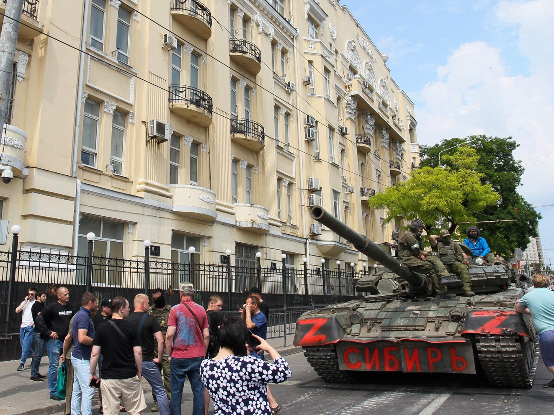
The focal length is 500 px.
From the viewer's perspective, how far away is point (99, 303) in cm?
1213

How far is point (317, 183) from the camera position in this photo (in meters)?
25.4

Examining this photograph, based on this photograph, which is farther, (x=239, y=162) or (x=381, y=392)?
(x=239, y=162)

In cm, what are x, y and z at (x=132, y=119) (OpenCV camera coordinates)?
(-451, -277, 1575)

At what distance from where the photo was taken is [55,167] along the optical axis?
42.5 feet

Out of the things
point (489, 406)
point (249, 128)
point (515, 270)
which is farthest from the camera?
point (249, 128)

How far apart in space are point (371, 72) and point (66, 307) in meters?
34.5

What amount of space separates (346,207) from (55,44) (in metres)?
19.3

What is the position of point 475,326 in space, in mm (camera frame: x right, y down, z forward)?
(2646, 1591, 6602)

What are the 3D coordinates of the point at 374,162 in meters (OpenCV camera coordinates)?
(6.93, -3.15, 35.19)

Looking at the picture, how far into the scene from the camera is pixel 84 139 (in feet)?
47.3

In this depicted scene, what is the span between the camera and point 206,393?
6.09 metres

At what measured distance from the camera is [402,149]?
4234 centimetres

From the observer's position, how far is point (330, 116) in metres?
28.4

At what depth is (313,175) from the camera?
86.6 feet

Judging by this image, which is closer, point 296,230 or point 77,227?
point 77,227

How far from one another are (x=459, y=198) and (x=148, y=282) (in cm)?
1735

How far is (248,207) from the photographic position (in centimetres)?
1972

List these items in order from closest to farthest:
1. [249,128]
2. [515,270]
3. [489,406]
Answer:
[489,406] → [515,270] → [249,128]

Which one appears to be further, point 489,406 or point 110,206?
point 110,206

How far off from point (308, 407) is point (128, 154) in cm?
1126

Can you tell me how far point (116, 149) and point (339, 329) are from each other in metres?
10.4

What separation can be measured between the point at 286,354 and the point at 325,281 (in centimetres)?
1062
